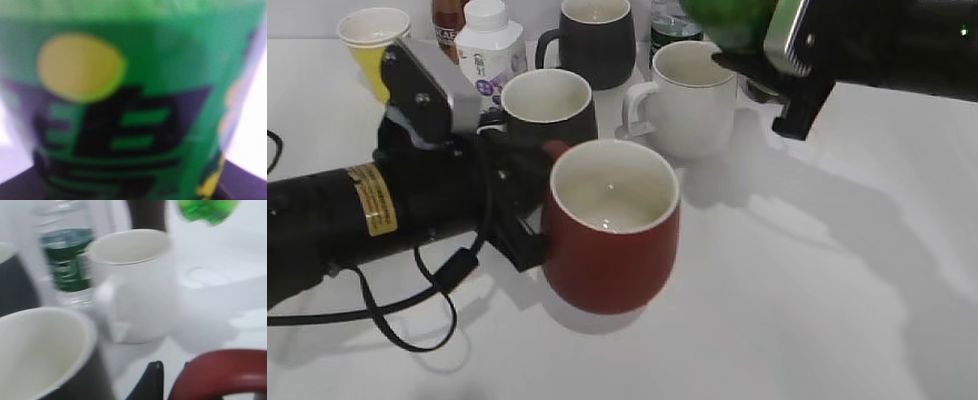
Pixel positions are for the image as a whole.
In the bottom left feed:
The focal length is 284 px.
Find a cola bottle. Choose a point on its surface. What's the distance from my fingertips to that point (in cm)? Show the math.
Where the fingertips would meet: pixel (172, 390), depth ≈ 12.0 cm
Cola bottle: pixel (146, 200), depth ≈ 35.7 cm
Ahead = object depth - fingertip depth = 35.7 - 12.0 = 23.7 cm
Right of the fingertips ≈ -2.7 cm
Down from the fingertips ≈ -16.8 cm
Distance = √(ahead² + right² + down²) = √(23.7² + (-2.7)² + (-16.8)²) = 29.2 cm
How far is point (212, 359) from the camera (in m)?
0.077
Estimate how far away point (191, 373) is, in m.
0.078
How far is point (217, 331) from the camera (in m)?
0.288
